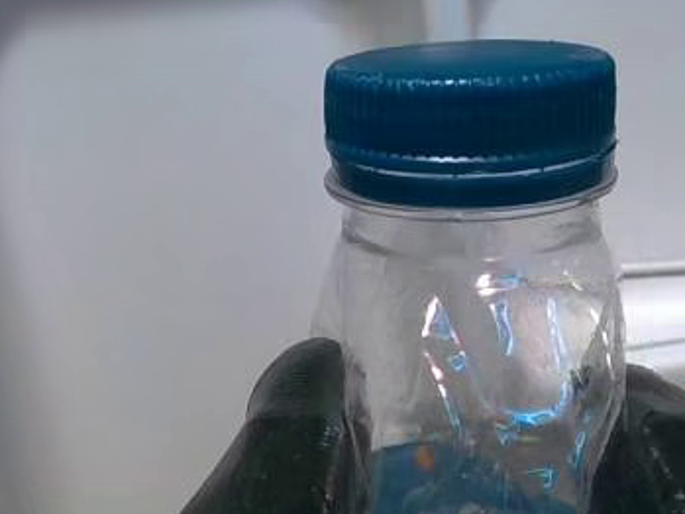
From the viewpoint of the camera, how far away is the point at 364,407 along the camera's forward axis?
0.277 feet

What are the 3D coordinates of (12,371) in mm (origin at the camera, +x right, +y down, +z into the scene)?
(-83, 29, 207)

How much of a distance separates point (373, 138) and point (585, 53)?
0.02m

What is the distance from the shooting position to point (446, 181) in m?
0.07

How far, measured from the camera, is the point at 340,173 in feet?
0.27

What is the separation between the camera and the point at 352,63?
0.08 metres

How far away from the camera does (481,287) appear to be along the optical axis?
0.258 feet

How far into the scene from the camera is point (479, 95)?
69mm

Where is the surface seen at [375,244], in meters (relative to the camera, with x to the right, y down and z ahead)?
(0.003, -0.001, 0.081)

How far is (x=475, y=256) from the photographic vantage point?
77 millimetres

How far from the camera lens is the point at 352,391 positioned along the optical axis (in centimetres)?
8.5

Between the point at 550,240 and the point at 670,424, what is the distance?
0.02 meters

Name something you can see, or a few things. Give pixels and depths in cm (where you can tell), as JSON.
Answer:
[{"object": "water bottle", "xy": [477, 426]}, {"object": "blue cap", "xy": [468, 122], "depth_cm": 7.0}, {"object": "clear bottle", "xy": [477, 483]}]

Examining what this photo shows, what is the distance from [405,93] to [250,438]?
0.116ft
